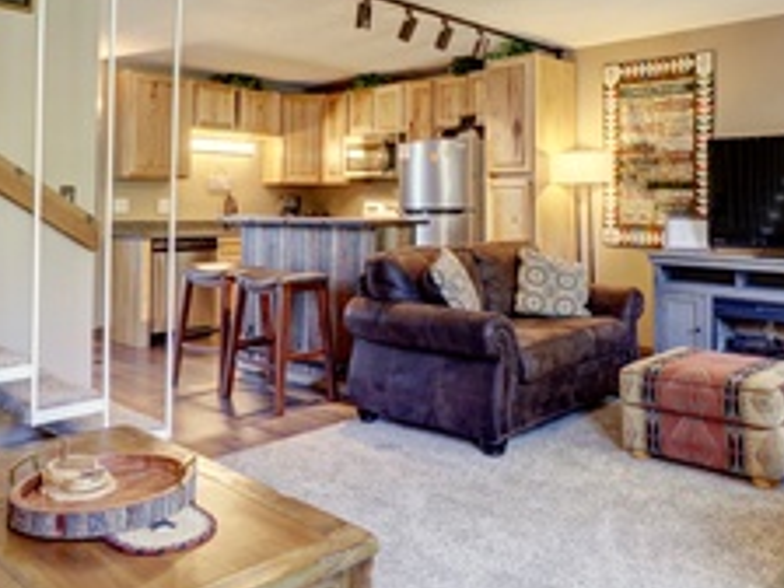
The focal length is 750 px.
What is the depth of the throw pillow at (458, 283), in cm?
384.8
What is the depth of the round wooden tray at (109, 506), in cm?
147.7
